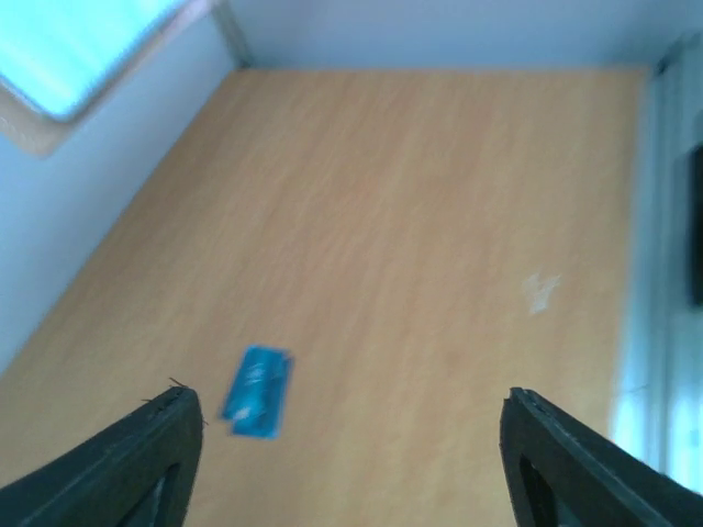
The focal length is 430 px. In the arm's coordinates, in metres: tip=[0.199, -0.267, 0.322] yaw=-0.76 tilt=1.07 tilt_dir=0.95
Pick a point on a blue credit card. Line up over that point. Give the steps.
Blue credit card: at (255, 401)
Going straight down, the gripper lands at: (445, 516)
Gap right in the image ≈ -0.181 m
Gap up in the image ≈ 0.102 m
Image right, in the arm's axes = (cos(yaw), sin(yaw)) = (cos(-0.76), sin(-0.76)) = (0.725, -0.689)
Image up, in the arm's axes = (-sin(yaw), cos(yaw)) = (0.689, 0.725)
Move = gap right × image right + gap up × image up = -0.181 × (0.725, -0.689) + 0.102 × (0.689, 0.725) = (-0.061, 0.199) m
Target = tip + move = (0.199, -0.267) + (-0.061, 0.199) = (0.138, -0.068) m
Length of the move = √((-0.061)² + 0.199²) = 0.208 m
Lined up to begin with (within 0.02 m)? 0.208 ≥ 0.02, so no
